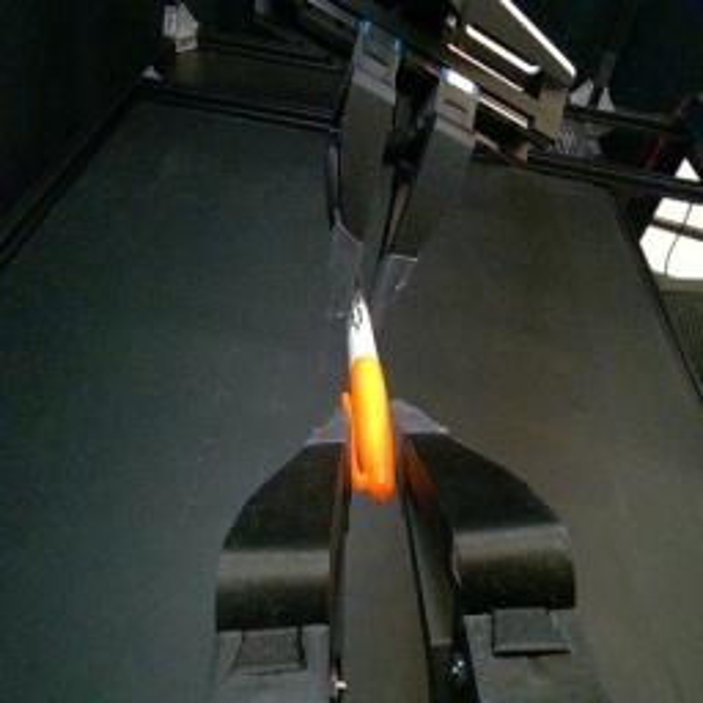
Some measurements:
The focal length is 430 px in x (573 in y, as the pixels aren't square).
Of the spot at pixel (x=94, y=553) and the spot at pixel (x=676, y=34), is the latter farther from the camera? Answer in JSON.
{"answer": true}

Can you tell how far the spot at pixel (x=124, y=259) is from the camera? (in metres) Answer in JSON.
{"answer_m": 0.469}

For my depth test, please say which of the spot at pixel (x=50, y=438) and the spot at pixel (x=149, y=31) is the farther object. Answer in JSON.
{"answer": "spot at pixel (x=149, y=31)"}

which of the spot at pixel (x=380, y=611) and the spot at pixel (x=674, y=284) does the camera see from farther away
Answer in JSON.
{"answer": "spot at pixel (x=674, y=284)"}

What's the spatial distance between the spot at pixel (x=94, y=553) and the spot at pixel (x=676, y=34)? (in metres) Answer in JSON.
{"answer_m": 0.988}

